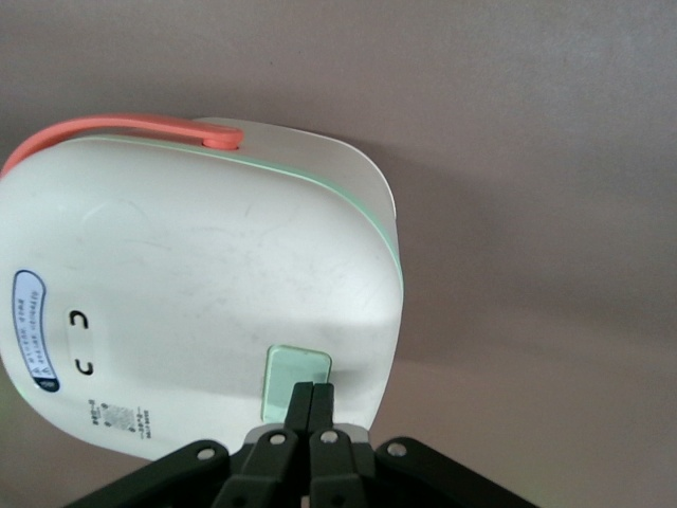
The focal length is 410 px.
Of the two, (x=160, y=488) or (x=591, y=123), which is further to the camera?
(x=591, y=123)

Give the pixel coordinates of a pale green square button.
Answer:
(293,379)

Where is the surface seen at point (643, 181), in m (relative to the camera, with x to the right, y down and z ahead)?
(0.219, -0.053, 0.294)

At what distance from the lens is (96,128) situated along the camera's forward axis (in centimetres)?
18.2

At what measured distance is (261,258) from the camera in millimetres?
151

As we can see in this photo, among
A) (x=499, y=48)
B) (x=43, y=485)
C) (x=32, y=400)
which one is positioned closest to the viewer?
(x=32, y=400)

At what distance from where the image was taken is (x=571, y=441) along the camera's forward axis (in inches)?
15.60

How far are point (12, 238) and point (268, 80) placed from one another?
0.652ft

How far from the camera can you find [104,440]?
0.642 ft

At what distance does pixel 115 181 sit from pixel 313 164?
0.082 m

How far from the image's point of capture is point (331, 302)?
0.508 feet

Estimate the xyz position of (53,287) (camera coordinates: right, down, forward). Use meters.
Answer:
(-0.118, 0.013, 0.164)

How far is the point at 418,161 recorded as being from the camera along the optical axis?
30.8cm

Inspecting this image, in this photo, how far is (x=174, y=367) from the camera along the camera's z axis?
0.565 feet

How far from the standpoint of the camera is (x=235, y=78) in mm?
299

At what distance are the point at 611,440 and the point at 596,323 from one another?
138 mm

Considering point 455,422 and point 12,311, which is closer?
point 12,311

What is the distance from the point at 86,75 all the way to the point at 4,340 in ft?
0.739
